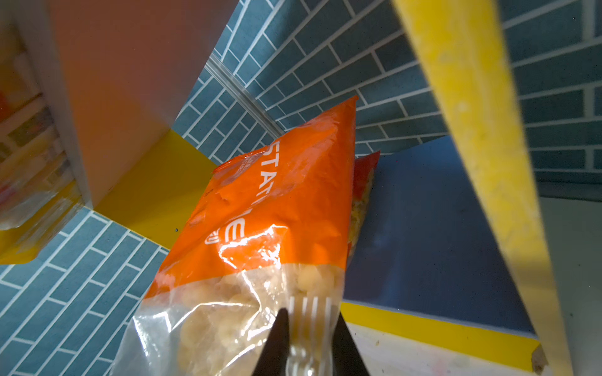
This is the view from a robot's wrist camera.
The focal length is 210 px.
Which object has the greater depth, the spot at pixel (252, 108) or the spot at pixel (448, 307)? The spot at pixel (252, 108) lies farther out.
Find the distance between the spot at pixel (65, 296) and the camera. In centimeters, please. That's 49.5 cm.
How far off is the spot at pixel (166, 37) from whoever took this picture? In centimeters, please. That's 15.2 cm.
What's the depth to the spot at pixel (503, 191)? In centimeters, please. 6.1 cm from the camera.
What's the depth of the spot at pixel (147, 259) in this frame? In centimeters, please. 57.1 cm, roughly.
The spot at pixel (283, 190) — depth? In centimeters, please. I'd say 11.8 cm.
